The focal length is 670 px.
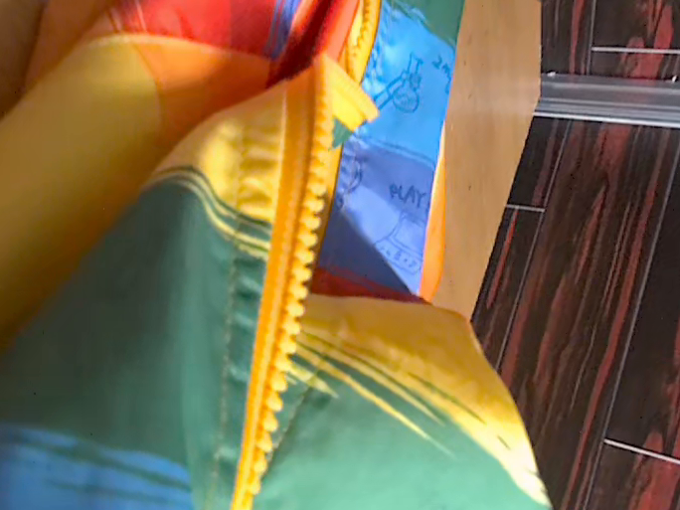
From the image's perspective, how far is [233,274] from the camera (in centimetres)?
10.9

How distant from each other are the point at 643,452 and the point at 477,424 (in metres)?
0.666

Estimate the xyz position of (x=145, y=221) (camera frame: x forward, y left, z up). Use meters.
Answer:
(0.105, 0.031, 0.005)

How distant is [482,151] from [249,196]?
53.6 cm

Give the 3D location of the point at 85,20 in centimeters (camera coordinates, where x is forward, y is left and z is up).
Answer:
(13.9, 5.4, 4.7)

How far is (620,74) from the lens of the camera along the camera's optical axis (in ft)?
2.827

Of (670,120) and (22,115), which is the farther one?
(670,120)

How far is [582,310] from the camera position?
2.664ft

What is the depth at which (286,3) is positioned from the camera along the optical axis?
0.535 feet

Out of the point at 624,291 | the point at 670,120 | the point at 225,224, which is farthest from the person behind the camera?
the point at 670,120

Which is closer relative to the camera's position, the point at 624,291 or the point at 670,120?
the point at 624,291

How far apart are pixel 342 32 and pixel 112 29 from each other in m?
0.061

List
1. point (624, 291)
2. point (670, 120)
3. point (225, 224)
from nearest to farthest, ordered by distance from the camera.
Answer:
point (225, 224), point (624, 291), point (670, 120)

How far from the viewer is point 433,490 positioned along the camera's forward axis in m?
0.145

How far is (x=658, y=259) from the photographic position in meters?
0.818

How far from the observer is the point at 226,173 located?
11.8 cm

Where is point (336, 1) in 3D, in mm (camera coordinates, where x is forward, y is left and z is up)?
(176, 3, 57)

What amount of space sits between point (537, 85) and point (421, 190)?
55.6cm

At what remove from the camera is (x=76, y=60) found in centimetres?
12.9

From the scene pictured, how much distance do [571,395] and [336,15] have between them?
676mm

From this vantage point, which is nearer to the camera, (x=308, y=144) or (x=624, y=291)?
(x=308, y=144)

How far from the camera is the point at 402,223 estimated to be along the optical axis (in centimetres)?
29.7

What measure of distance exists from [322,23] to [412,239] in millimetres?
140
